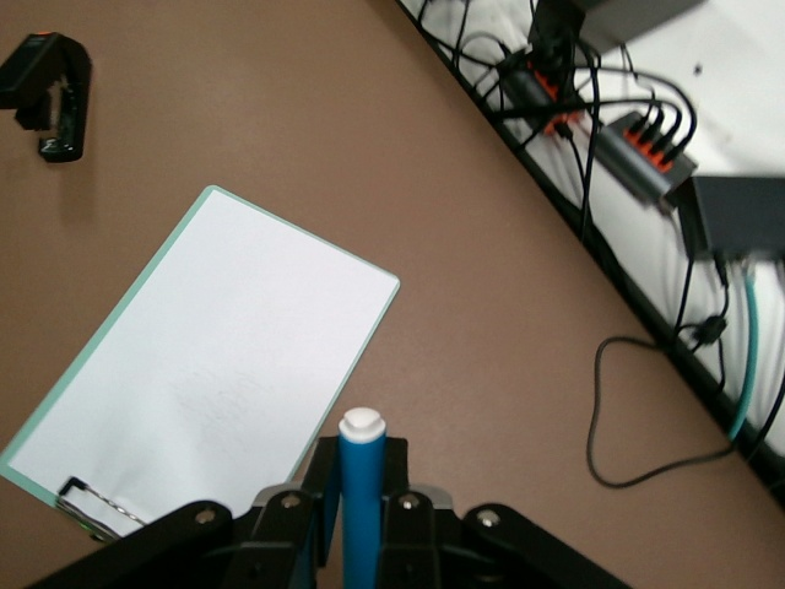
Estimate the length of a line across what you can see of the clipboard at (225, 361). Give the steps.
Real size ~ 30.5 cm
Opposite edges: (95, 531), (320, 239)
Size in the image = sqrt((320 - 95)**2 + (531 - 239)**2) = 369 px
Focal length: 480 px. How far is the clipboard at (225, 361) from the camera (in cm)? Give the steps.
Depth = focal length * real size / size in the image = 480 * 30.5 / 369 = 39.7 cm
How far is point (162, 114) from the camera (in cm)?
50.9
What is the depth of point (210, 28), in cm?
54.9
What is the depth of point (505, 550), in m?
0.10
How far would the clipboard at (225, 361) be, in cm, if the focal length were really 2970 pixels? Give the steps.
Depth = focal length * real size / size in the image = 2970 * 30.5 / 369 = 245.5 cm
